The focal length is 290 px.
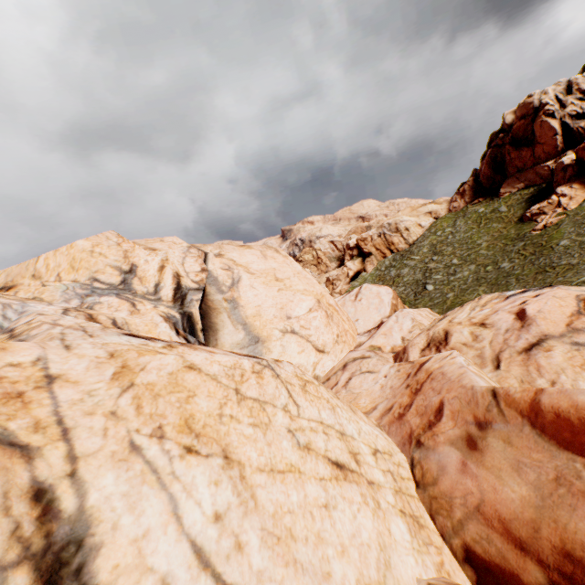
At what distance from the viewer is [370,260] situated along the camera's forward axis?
174 ft

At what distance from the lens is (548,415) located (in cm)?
496

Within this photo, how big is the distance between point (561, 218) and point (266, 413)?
3948 centimetres

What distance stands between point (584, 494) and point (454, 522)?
2184 mm

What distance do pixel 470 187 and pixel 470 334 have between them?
48.4 m

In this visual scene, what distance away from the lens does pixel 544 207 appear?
33.3 meters

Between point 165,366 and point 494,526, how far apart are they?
619 centimetres

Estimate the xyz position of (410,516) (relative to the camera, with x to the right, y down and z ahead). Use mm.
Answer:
(2248, 4261, 5555)

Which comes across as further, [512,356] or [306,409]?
[512,356]

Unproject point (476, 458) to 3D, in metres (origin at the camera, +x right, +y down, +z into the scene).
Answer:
(3.54, 3.19, 5.62)

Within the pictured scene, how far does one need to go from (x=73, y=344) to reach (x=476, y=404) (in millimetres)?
7740

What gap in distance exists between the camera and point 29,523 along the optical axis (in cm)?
247

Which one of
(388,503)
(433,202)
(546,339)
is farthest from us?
(433,202)

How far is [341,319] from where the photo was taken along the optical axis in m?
16.0

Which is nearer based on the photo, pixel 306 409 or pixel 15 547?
pixel 15 547

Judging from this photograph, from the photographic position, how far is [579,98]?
37.9 metres

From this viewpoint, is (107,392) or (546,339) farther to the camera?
(546,339)

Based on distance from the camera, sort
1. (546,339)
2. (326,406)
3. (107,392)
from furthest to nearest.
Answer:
(546,339)
(326,406)
(107,392)

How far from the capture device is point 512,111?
147 feet

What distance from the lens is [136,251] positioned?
10.1 m

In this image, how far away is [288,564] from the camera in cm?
358

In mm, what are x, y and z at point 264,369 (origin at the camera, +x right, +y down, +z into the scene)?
(-665, 1842, 6977)

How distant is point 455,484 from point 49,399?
6.89 m
